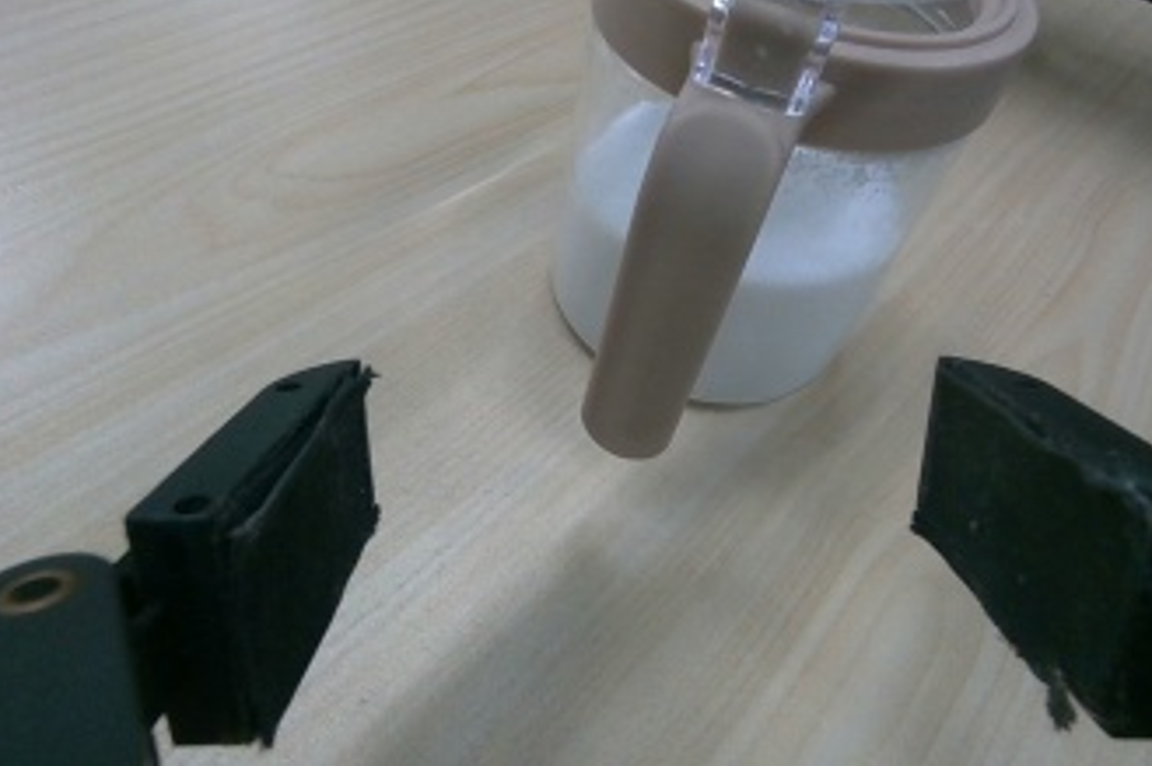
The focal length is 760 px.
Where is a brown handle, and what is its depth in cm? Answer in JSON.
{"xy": [719, 159], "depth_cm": 10.0}
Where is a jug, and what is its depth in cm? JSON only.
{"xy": [807, 47], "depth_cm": 9.7}
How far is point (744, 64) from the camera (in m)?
0.10
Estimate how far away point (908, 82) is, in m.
0.11
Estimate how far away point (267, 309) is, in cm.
18.1
